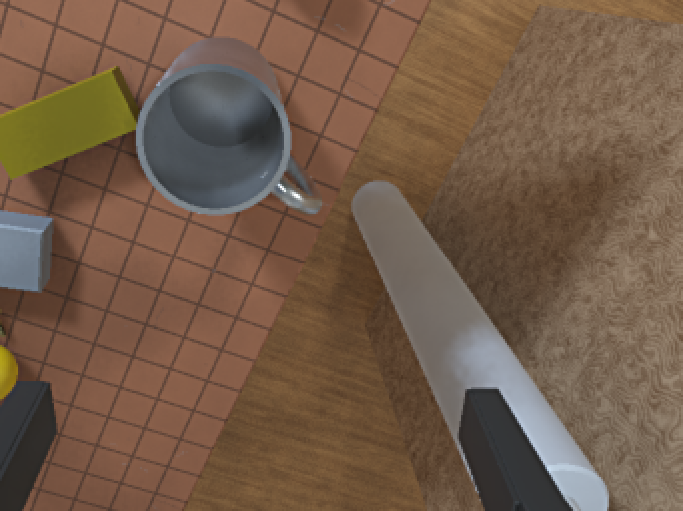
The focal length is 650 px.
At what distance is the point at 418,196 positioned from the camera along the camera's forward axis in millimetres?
1145

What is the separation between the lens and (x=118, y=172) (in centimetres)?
38.4

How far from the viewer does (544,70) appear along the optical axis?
3.124ft

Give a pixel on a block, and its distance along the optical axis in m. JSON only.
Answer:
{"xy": [62, 122], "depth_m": 0.347}

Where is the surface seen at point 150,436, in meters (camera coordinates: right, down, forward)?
(-0.139, 0.132, 0.468)

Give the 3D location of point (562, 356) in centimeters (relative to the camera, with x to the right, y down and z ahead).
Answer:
(22.7, 10.4, 70.8)

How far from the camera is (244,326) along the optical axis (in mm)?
441

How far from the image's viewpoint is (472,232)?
980mm

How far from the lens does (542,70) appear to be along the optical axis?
3.142ft

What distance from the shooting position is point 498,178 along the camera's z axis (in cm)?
96.5

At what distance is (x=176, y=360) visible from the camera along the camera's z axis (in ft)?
1.458

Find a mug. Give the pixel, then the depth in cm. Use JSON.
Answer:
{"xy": [220, 132], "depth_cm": 38.0}
